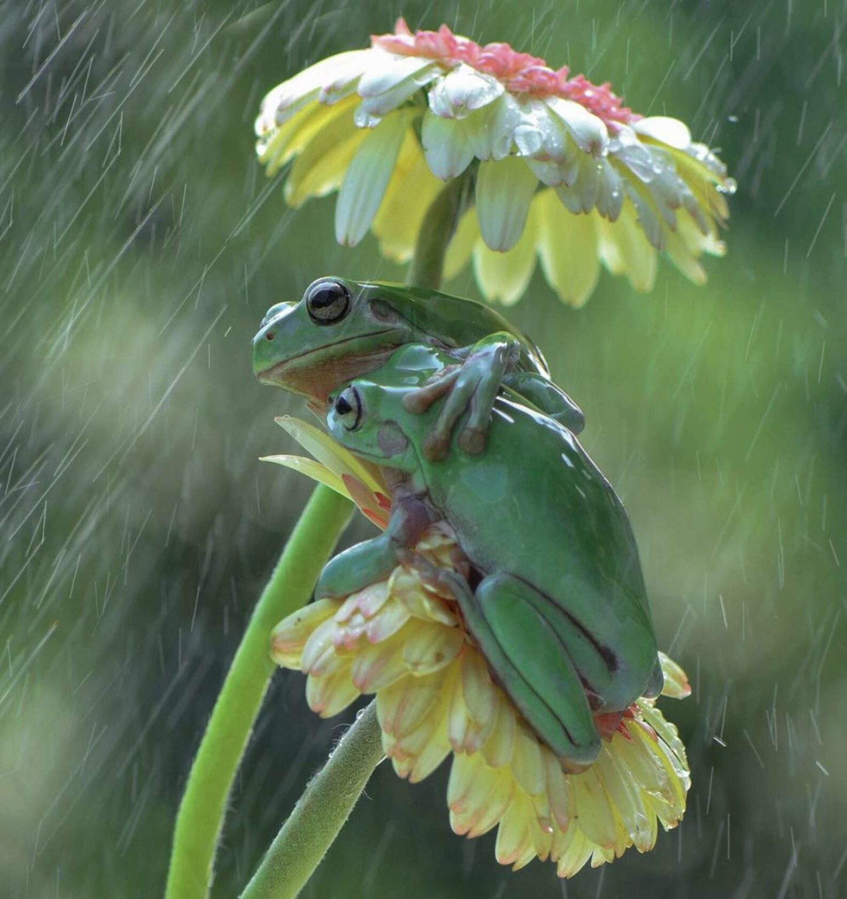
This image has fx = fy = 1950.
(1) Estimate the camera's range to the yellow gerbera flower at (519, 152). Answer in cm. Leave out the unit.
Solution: 31.0
